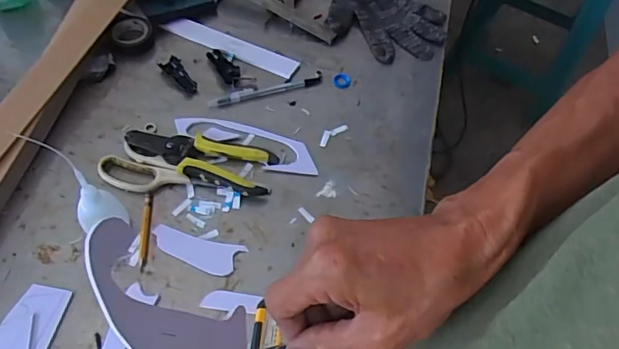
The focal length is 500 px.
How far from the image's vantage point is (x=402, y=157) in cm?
60.9

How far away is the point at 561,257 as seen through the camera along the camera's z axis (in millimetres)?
237

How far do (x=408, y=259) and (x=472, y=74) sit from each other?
1.391 m

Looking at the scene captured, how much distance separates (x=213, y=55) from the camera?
0.661 m

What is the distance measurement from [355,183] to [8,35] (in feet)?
1.721

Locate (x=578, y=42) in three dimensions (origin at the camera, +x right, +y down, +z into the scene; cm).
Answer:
(79.3, -38.8, 146.4)

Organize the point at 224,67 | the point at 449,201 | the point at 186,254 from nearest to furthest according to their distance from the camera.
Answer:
the point at 449,201 < the point at 186,254 < the point at 224,67

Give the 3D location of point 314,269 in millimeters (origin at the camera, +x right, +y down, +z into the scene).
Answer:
(3, 49, 256)

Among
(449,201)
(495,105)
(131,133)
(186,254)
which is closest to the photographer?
(449,201)

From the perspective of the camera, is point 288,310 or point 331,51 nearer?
point 288,310

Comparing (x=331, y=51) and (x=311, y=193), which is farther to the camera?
(x=331, y=51)

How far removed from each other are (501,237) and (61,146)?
50.5cm

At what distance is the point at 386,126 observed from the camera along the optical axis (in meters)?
0.629

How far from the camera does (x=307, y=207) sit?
559 millimetres

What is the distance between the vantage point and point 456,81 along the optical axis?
1.514 m

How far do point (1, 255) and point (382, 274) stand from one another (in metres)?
0.432

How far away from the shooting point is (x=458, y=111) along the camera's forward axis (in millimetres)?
1474

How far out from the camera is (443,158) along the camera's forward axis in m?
1.525

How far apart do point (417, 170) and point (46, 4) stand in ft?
1.960

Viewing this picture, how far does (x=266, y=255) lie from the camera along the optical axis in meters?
0.525

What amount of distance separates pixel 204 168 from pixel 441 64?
1.210 feet

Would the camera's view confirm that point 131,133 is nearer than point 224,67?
Yes

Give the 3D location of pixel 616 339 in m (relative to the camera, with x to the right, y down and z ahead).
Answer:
(0.135, 0.072, 0.218)
